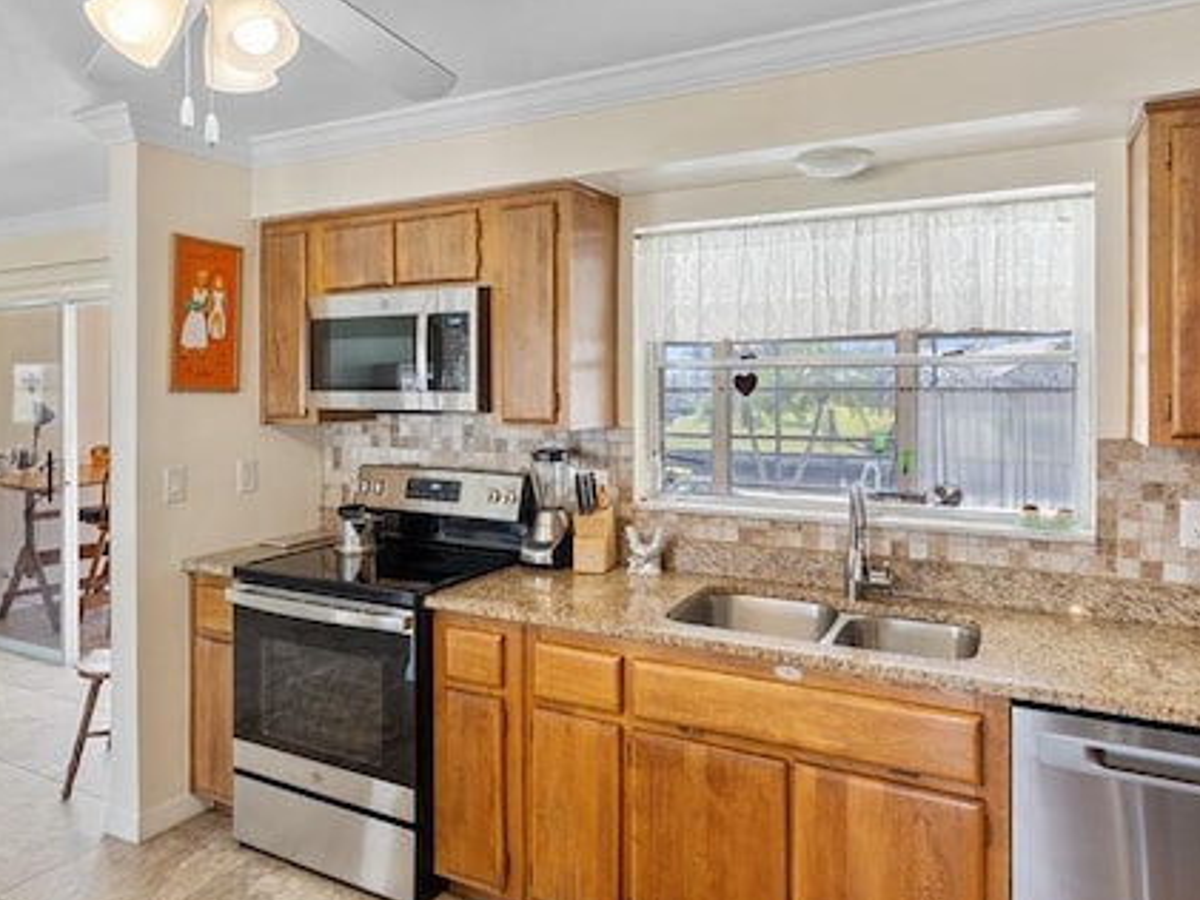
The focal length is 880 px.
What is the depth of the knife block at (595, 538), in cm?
283.0
